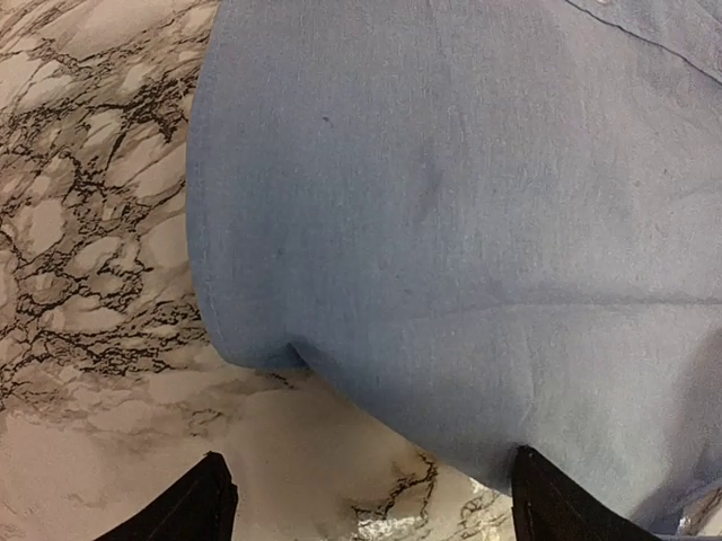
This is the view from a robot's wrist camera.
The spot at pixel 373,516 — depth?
10.8 centimetres
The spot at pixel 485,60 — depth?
10.9 centimetres
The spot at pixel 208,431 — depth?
10.8 centimetres
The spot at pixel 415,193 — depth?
10.8 centimetres
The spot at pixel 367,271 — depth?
10.5 centimetres
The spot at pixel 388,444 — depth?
11.1 centimetres
